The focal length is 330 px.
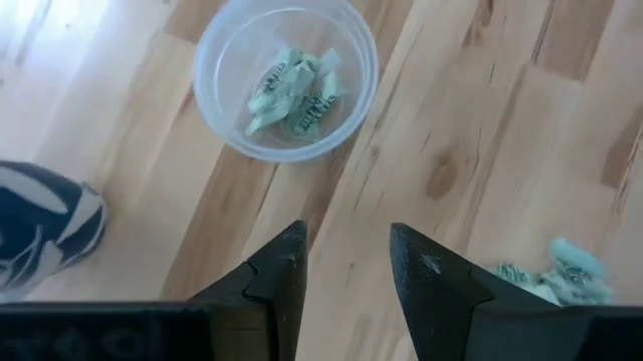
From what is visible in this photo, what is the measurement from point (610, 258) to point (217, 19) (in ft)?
0.963

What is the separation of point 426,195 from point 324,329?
0.116 m

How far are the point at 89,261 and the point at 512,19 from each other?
1.164 ft

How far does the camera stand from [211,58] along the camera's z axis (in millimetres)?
195

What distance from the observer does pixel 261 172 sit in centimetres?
23.4

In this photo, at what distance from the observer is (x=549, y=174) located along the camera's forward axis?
0.726 feet

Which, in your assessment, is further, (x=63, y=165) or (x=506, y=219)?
(x=63, y=165)

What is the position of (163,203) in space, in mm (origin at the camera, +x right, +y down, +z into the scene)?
(-117, 14, 237)

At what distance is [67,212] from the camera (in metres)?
0.199

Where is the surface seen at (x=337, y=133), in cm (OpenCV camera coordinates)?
(0.7, -2.8, 18.3)

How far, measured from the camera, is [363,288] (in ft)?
0.730

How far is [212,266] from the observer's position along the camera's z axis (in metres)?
0.230

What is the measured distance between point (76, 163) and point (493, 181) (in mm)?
305

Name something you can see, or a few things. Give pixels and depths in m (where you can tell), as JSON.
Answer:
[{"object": "round see-through tub", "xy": [233, 84]}, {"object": "handle", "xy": [41, 231], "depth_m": 0.180}]

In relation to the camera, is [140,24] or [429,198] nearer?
[429,198]

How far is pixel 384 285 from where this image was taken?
0.222m

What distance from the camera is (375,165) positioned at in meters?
0.230

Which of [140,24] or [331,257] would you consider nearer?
[331,257]
